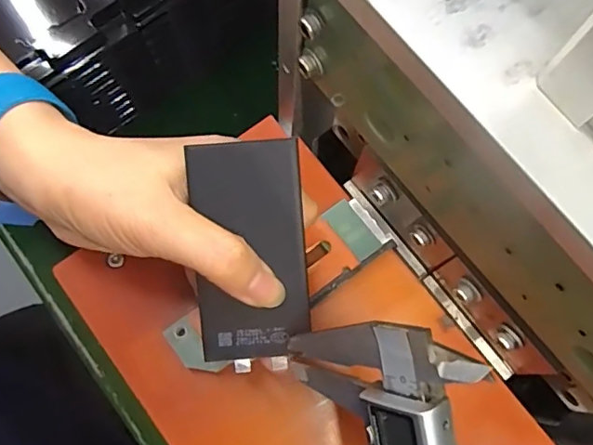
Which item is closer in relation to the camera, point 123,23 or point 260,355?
point 260,355

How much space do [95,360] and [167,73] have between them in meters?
0.200

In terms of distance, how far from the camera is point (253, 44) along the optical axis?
394mm

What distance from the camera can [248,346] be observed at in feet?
0.717

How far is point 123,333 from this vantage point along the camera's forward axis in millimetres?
257

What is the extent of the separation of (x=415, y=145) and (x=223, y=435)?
0.517ft

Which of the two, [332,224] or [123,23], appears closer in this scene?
[332,224]

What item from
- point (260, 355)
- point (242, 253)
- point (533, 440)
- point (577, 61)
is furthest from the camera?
point (533, 440)

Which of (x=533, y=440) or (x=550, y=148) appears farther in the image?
(x=533, y=440)

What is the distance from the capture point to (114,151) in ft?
0.709

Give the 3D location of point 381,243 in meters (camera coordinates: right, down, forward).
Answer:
(0.041, 0.010, 0.264)

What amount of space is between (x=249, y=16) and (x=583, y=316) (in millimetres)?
296

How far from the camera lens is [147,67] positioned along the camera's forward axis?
1.191 ft

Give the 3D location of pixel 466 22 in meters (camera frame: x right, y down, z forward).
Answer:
(0.047, -0.055, 0.152)

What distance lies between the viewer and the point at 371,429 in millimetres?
181

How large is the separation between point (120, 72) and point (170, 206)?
18.7 centimetres

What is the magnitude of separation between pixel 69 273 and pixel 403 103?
18.2cm

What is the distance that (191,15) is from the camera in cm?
35.4

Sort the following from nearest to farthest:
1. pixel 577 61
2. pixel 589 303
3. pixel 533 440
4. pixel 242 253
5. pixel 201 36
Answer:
pixel 577 61
pixel 589 303
pixel 242 253
pixel 533 440
pixel 201 36

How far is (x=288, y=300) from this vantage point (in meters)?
0.216

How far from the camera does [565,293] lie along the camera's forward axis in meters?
0.168

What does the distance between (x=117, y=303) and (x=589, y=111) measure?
214 mm

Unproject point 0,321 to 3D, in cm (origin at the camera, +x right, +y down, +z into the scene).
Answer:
(-29.6, 9.9, 54.3)
